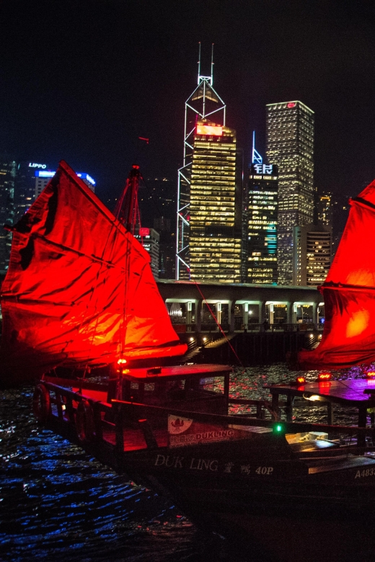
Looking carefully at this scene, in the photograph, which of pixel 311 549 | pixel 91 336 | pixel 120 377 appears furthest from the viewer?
pixel 91 336

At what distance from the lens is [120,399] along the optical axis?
35.9 feet

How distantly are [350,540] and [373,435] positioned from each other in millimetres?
2180

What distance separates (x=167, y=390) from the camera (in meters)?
11.5

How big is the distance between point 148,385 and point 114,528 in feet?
11.5

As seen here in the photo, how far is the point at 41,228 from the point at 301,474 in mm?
9113

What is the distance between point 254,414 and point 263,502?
4015 mm

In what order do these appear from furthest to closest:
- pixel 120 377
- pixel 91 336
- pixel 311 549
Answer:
pixel 91 336, pixel 120 377, pixel 311 549

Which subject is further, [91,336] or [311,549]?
[91,336]

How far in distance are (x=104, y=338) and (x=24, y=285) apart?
289cm

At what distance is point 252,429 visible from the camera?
35.5ft

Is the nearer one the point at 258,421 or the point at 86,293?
the point at 258,421

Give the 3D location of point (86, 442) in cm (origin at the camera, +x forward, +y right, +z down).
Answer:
(1027, -219, 352)

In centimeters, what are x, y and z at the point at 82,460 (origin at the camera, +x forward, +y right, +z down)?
(1703, -379, 649)

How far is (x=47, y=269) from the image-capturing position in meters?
13.3

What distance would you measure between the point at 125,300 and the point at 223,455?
5009 mm

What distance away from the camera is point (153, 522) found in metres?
11.7

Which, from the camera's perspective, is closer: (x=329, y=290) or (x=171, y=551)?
(x=171, y=551)

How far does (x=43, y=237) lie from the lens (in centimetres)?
1315

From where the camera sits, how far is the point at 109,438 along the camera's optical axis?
420 inches

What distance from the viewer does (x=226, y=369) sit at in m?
11.8

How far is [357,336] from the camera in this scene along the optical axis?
1465 cm

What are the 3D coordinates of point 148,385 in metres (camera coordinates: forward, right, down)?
(13.07, -1.09, 2.91)
